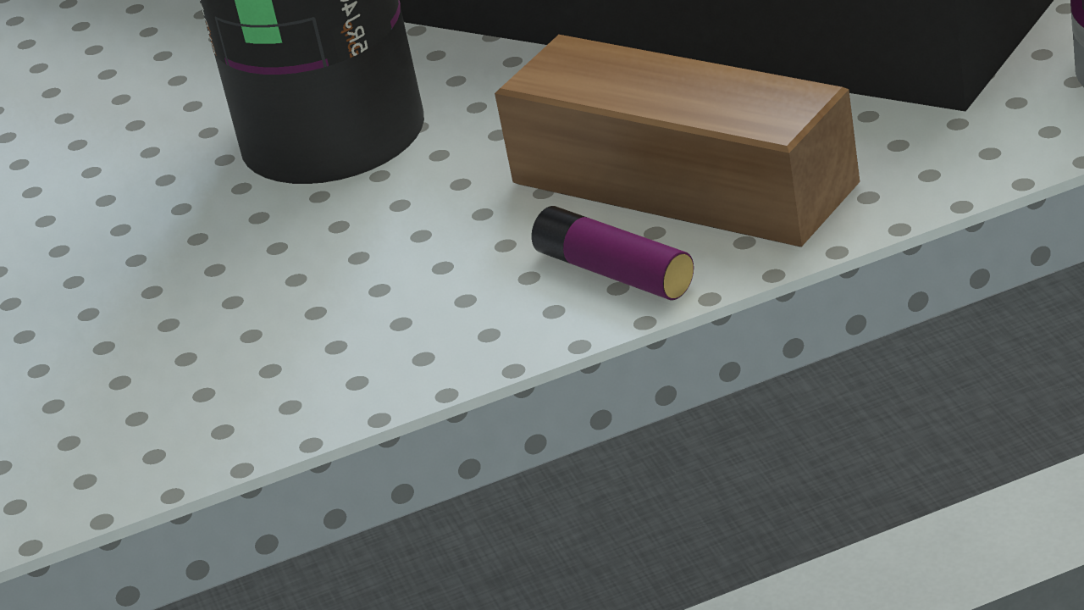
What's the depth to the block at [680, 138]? ~800 mm.
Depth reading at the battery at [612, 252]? ~792 mm.
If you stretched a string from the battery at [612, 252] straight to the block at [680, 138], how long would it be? ~39 mm.
